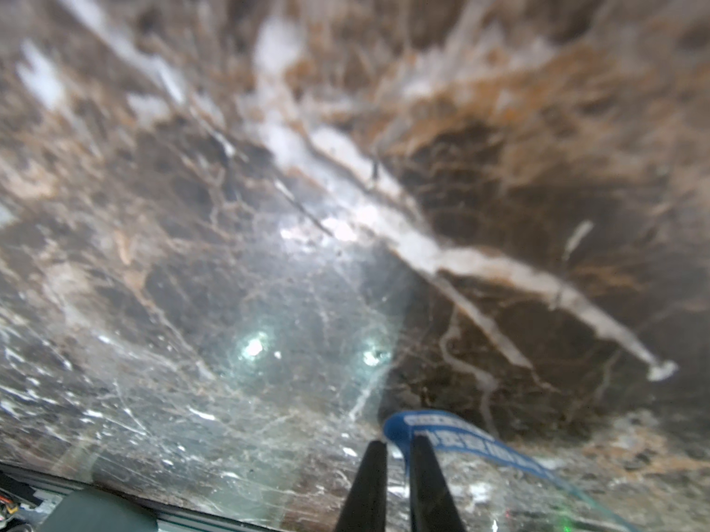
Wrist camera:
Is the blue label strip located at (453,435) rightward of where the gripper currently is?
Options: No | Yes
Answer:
Yes
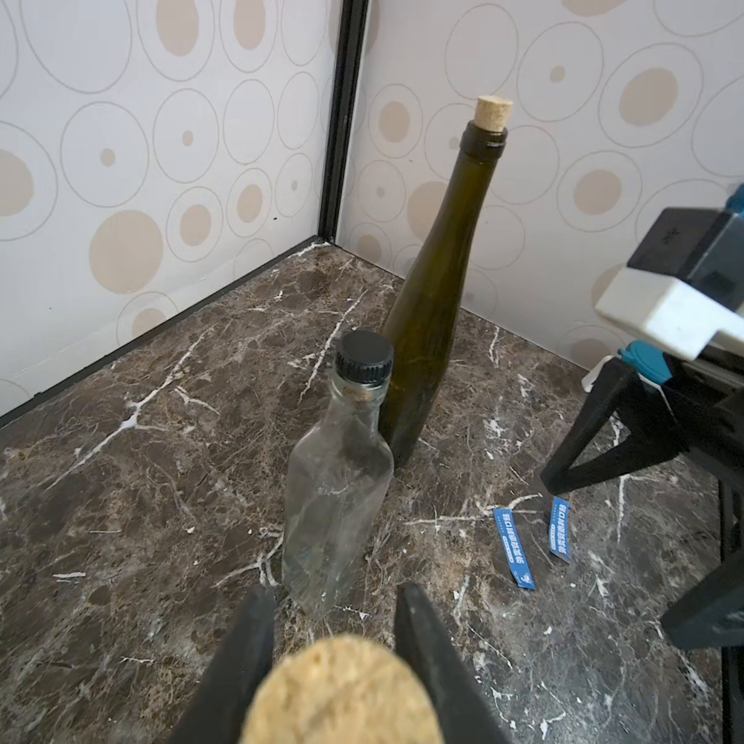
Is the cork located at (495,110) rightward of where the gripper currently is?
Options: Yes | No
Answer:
Yes
